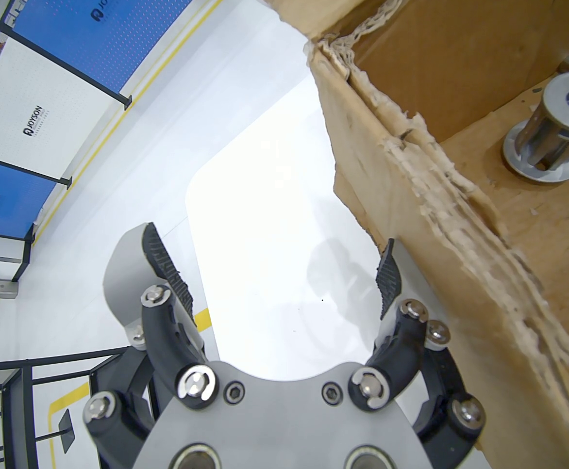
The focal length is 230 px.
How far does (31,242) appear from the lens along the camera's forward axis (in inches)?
122.59

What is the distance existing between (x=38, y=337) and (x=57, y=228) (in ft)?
4.059

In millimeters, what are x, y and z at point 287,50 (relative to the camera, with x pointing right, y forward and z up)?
(16, 1346, 1102)

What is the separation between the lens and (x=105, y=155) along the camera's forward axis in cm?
233.7

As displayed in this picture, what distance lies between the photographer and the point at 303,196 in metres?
0.281

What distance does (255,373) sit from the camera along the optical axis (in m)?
0.258

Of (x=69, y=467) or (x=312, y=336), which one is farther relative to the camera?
(x=69, y=467)

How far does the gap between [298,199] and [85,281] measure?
2.512 metres

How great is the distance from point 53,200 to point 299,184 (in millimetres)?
4060

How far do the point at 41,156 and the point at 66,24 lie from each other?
1492 mm

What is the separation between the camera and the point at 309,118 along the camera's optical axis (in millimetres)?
299

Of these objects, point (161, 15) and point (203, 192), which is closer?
point (203, 192)

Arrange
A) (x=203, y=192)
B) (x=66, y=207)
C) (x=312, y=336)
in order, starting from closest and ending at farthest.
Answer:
(x=312, y=336)
(x=203, y=192)
(x=66, y=207)

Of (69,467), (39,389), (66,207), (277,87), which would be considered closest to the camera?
(277,87)

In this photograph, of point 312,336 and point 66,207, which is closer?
point 312,336

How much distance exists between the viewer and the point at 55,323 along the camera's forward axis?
213.7 cm

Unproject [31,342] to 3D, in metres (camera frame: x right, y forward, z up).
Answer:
(-2.872, 2.374, -1.229)

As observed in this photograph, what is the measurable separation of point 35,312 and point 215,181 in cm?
364.4

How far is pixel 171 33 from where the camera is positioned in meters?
2.042

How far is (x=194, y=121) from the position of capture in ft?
5.410

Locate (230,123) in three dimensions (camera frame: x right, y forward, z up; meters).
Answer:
(-0.337, 1.443, 0.699)

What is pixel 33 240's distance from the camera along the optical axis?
3061 millimetres

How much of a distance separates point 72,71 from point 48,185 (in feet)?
5.103
